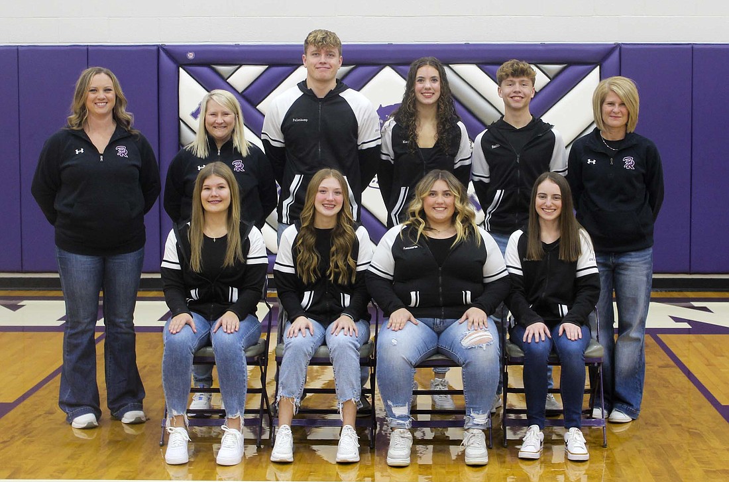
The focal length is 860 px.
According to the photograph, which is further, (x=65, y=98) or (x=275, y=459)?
(x=65, y=98)

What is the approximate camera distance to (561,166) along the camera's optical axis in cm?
378

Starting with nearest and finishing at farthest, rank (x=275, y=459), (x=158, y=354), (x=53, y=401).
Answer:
(x=275, y=459) < (x=53, y=401) < (x=158, y=354)

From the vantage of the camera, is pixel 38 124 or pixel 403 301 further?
pixel 38 124

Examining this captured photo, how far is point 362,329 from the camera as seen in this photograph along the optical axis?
3453 millimetres

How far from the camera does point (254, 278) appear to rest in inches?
138

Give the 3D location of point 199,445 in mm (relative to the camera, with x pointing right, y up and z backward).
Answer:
(-661, -822, -3447)

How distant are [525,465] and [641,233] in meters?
1.11

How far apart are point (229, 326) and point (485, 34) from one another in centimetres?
397

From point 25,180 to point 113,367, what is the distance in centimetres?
339

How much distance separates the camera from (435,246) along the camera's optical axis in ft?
11.3

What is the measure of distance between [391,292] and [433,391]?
1.74 feet

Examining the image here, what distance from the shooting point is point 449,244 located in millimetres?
3434

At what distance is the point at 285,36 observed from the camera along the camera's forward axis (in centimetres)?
658

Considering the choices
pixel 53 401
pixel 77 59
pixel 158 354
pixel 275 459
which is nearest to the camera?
pixel 275 459

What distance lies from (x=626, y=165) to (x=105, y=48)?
4325mm

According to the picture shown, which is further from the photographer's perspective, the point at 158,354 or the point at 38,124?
the point at 38,124

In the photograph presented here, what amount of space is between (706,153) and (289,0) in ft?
11.0

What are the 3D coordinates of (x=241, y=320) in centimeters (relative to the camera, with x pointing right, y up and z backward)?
(-49, -32, -346)

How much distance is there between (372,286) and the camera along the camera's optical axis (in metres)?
3.46

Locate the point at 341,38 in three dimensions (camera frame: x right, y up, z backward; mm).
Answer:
(-175, 1554, -6582)

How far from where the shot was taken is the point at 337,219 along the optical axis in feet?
11.6

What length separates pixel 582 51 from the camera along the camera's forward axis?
6.30 meters
